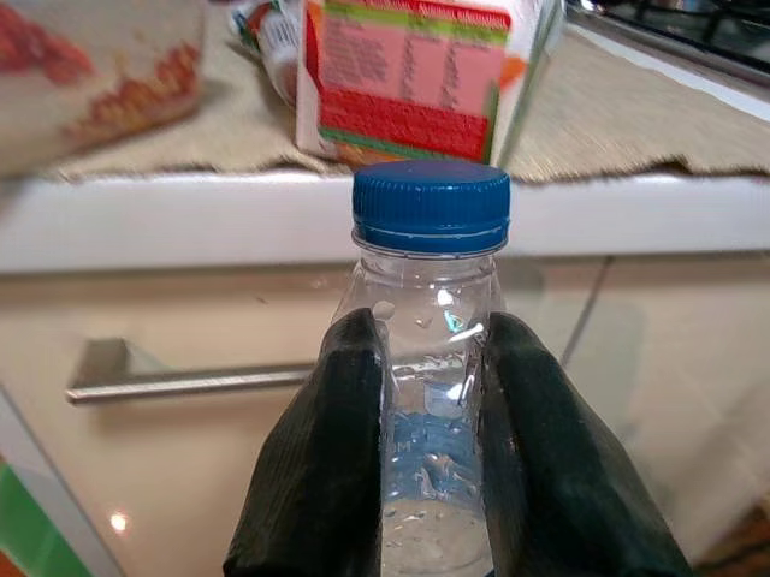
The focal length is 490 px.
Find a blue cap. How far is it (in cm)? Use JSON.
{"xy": [428, 207], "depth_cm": 8.2}
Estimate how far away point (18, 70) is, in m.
0.129
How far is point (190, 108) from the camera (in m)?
0.183
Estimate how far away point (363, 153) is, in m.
0.153
